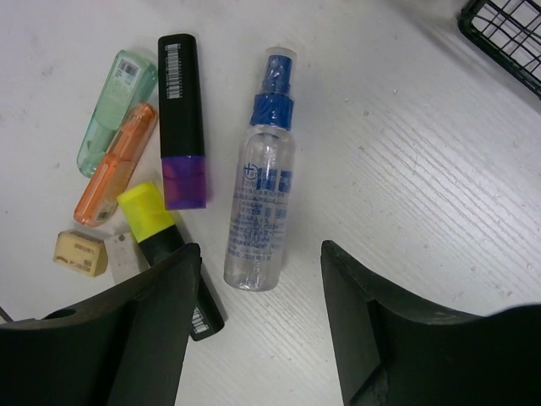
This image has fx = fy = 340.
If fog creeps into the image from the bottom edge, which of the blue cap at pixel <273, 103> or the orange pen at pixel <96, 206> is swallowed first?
the orange pen
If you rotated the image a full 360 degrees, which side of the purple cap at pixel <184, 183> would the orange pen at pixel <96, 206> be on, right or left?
left
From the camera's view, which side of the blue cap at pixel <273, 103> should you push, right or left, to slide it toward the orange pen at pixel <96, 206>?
right
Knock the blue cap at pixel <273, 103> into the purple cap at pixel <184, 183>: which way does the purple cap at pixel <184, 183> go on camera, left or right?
left
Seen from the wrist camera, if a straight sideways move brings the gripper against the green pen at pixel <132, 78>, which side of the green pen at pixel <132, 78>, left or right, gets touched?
right
